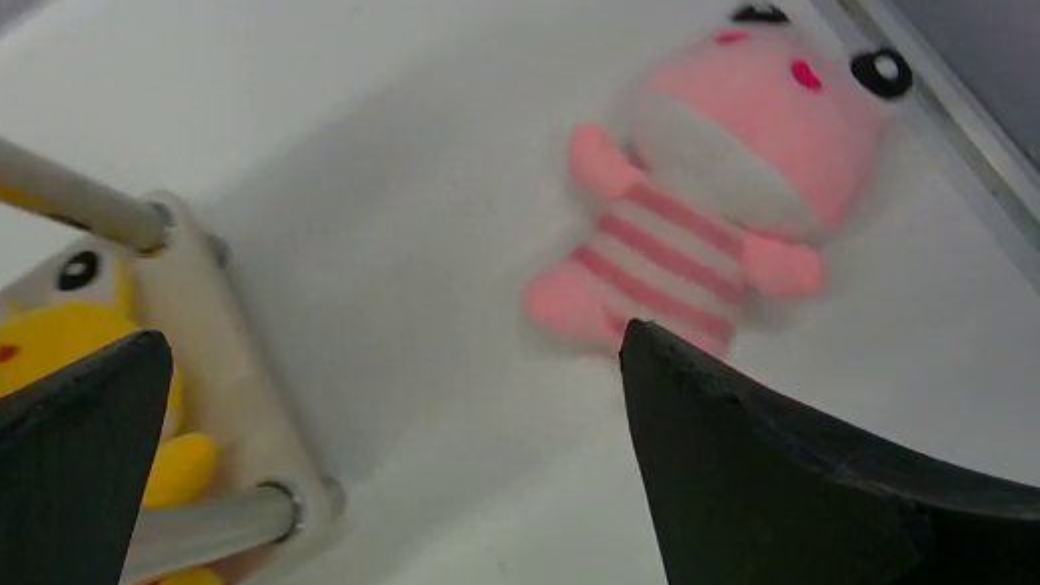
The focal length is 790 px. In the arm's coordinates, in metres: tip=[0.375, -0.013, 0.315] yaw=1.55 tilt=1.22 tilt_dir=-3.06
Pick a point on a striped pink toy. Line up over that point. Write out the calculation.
Striped pink toy: pixel (757, 136)
Going straight down, the gripper lands at: (564, 450)
Error right in the image ≈ 0.102 m
Error up in the image ≈ 0.123 m
Image right, in the arm's axes = (cos(yaw), sin(yaw)) = (cos(1.55), sin(1.55)) = (0.021, 1.000)
Image up, in the arm's axes = (-sin(yaw), cos(yaw)) = (-1.000, 0.021)
Move = error right × image right + error up × image up = 0.102 × (0.021, 1.000) + 0.123 × (-1.000, 0.021) = (-0.121, 0.105) m
New position = tip + move = (0.375, -0.013) + (-0.121, 0.105) = (0.254, 0.092) m
Length of the move = √((-0.121)² + 0.105²) = 0.160 m
Lined up to begin with (within 0.02 m)? 0.160 ≥ 0.02, so no
